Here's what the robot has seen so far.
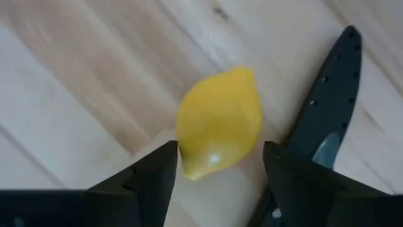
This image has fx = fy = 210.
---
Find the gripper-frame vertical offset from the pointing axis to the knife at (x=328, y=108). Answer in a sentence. In the wrist view, the vertical jog that puts the tool tip in line with the knife at (x=328, y=108) is 0.6 in up.
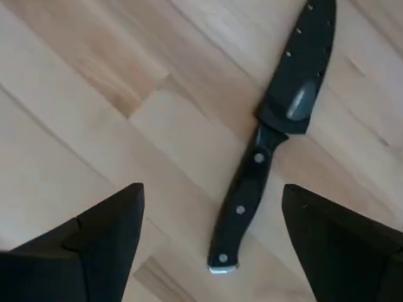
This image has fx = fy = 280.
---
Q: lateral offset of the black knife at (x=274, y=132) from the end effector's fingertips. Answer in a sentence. I need to move sideways to line up with the black knife at (x=274, y=132), and the move is 1.8 in to the right.
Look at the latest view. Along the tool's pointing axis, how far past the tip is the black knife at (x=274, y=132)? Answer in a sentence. Moving straight along its axis, the tool tip reaches the level of the black knife at (x=274, y=132) after 3.4 in.
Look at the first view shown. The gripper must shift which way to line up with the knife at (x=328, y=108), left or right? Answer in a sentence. Aligning the TCP with the knife at (x=328, y=108) requires a shift to the right.
